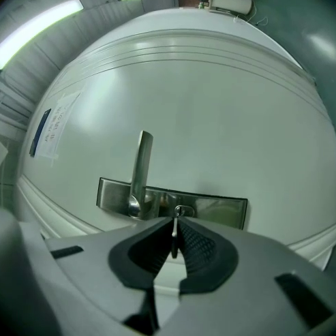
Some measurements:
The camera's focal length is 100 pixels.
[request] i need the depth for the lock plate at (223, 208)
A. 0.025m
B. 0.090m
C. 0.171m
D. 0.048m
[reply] C.
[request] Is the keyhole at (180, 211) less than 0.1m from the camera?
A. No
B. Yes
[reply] A.
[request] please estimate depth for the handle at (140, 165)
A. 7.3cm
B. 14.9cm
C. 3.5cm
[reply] B.
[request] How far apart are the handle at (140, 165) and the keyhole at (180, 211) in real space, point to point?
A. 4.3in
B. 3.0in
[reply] A.
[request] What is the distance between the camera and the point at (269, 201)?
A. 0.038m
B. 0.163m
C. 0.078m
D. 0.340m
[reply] B.
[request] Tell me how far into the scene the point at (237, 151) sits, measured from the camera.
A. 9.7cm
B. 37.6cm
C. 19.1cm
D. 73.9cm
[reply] C.
